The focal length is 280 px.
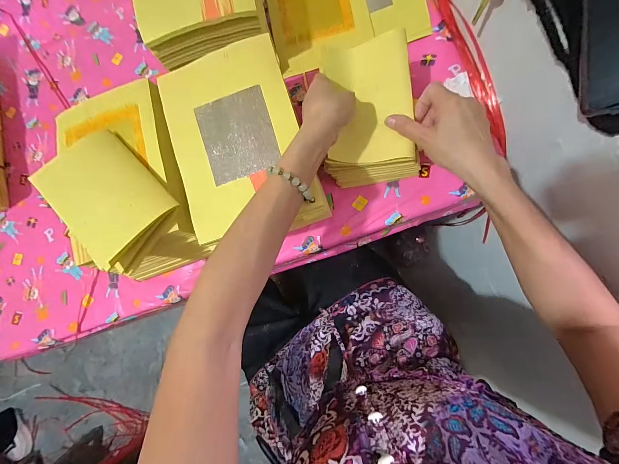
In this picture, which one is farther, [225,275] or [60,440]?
[60,440]

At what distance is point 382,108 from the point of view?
1.230 ft

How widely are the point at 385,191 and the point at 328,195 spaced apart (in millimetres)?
87

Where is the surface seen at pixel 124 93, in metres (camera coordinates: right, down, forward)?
(-0.256, -0.192, 0.394)

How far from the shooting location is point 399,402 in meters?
0.26

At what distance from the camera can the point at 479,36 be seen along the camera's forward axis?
1.333 ft

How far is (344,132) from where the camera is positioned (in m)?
0.37

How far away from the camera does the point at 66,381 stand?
1.31m

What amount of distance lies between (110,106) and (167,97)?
98 mm

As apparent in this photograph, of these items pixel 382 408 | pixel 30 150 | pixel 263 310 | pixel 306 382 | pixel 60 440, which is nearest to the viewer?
pixel 382 408

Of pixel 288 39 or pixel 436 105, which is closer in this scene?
pixel 436 105

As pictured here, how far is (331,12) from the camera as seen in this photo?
0.47m

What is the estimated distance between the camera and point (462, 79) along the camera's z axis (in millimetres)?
425

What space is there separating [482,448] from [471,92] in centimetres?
44.0

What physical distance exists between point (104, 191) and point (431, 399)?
40.9 cm

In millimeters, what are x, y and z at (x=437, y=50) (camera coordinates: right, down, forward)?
(199, -282, 441)

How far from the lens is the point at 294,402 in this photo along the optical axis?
45.3cm

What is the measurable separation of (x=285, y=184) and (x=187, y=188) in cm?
15.2

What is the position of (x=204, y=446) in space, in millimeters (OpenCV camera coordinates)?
(-73, 148, 196)

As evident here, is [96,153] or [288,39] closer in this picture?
[96,153]

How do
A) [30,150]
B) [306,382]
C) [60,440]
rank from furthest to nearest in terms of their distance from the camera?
[60,440] → [30,150] → [306,382]

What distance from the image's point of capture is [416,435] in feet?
0.74

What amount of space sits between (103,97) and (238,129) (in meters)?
0.21
